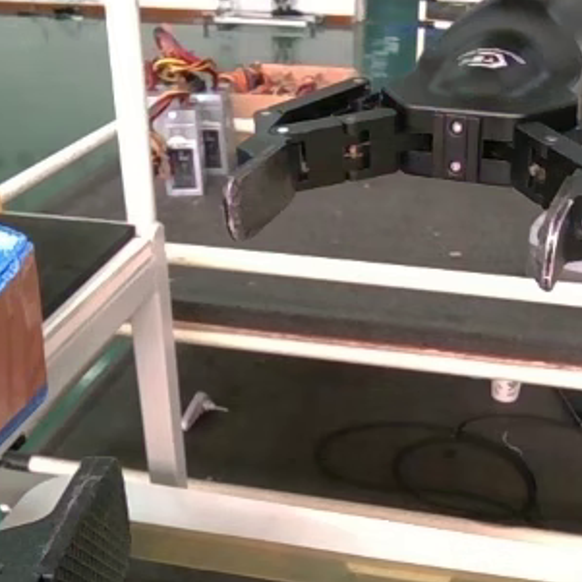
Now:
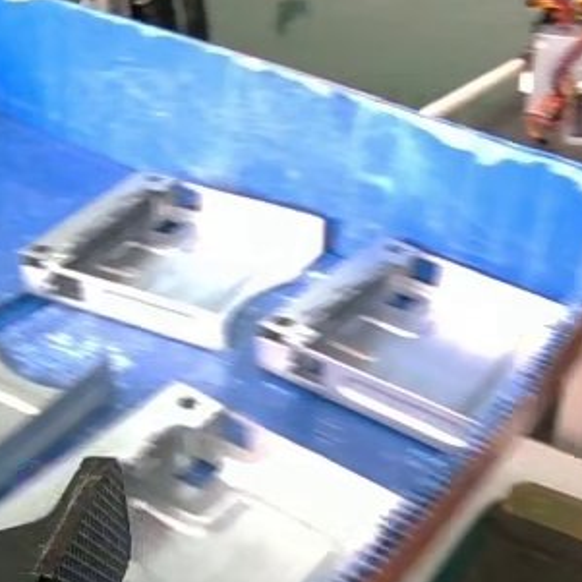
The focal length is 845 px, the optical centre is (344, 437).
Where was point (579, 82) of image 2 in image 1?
[169, 138]
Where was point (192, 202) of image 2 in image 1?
out of view
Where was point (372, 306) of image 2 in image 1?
out of view
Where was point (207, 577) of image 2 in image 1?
out of view
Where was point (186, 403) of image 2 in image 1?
out of view
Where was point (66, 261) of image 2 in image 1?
out of view
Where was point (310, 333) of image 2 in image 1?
out of view
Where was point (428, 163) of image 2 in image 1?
out of view
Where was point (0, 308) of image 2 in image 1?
out of view
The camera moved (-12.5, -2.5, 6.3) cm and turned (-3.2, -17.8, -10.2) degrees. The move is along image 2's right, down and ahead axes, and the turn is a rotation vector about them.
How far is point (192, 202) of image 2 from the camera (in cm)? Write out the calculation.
In image 1: out of view, so can't triangulate
Depth by eye ≈ 48.7 cm
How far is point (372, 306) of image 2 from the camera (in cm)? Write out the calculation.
In image 1: out of view, so can't triangulate
Depth by eye ≈ 42.4 cm
